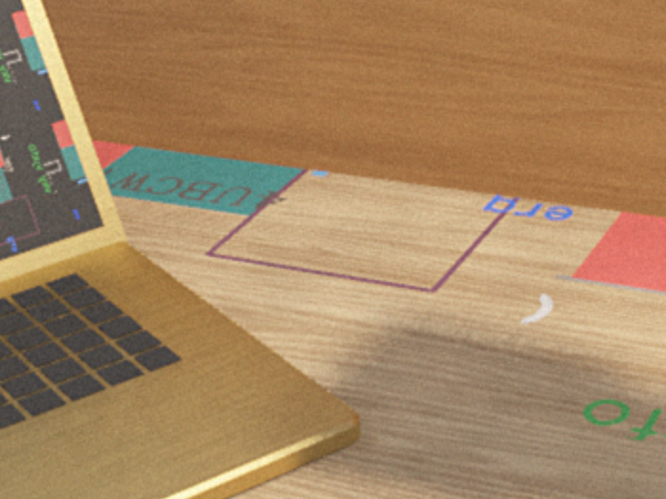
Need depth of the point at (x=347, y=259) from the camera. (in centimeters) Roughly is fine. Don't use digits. Eighty-nine centimetres.
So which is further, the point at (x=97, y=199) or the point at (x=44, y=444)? The point at (x=97, y=199).
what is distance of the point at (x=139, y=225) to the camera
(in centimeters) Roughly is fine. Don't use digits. Ninety-five centimetres.
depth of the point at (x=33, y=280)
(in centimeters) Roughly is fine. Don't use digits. Eighty-seven centimetres.
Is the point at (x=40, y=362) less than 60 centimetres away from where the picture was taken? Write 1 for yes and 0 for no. 0
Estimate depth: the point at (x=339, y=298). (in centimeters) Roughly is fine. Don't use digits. Eighty-five centimetres.
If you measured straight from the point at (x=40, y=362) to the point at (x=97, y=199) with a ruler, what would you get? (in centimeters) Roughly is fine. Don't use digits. Thirteen centimetres.
